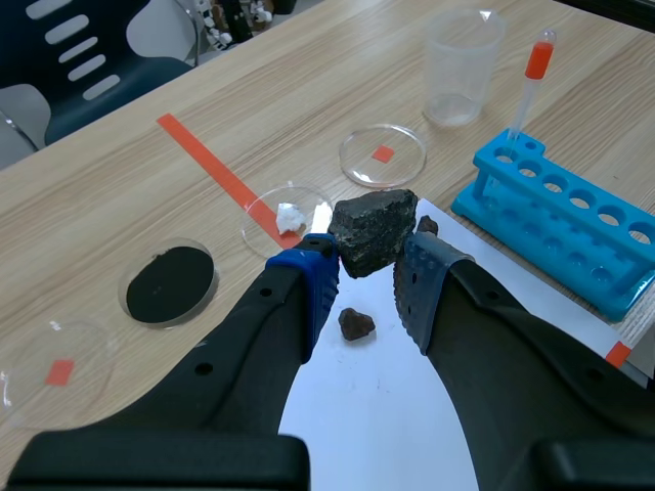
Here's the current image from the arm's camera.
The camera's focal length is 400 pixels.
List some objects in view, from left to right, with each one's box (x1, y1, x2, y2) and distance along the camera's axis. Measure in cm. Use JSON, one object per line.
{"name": "dark blue chair", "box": [0, 0, 192, 145], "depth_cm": 92.6}
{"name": "clear petri dish", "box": [2, 319, 117, 430], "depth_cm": 33.0}
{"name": "petri dish with black powder", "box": [119, 238, 219, 328], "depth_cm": 36.3}
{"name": "clear petri dish", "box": [242, 182, 333, 259], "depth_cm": 40.2}
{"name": "white cotton piece", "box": [276, 203, 306, 235], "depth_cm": 38.0}
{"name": "white paper sheet", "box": [280, 199, 619, 491], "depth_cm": 28.9}
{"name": "clear petri dish", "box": [339, 124, 426, 188], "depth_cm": 43.5}
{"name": "small brown rock", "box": [339, 308, 376, 341], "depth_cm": 30.9}
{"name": "small brown rock", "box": [417, 215, 438, 235], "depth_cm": 35.3}
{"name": "clear plastic cup", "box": [425, 8, 506, 127], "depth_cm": 42.8}
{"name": "blue test tube rack", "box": [451, 131, 655, 321], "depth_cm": 31.4}
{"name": "plastic dropper", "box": [508, 30, 557, 150], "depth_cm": 26.7}

